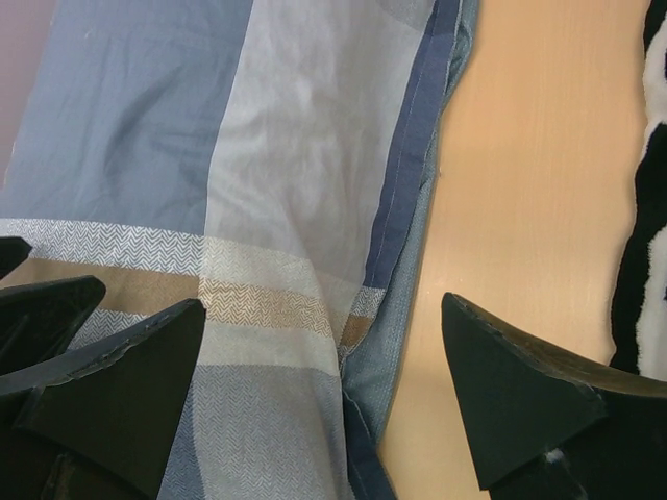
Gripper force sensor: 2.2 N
What's the depth of the spot at (x=439, y=354) in this frame? Estimated at 32.3 cm.
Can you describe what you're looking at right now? I see a folded or draped checked cloth in blue, grey, white and tan on a light tan surface, with dark gripper fingers in the foreground and a fuzzy black and white item at the right edge.
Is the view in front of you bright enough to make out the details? Yes, the lighting is good enough to make out details in the view.
What's the distance to the spot at (x=464, y=338) from the camera position? Maybe 12.3 cm.
If I'm looking through this camera, how far away is the spot at (x=254, y=348)? Depth: 26.4 cm.
the point at (x=272, y=156) or the spot at (x=513, y=184) nearer to camera That would be the point at (x=272, y=156).
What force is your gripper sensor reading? 2.2 N
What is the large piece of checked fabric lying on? It is lying on a smooth, light tan surface.
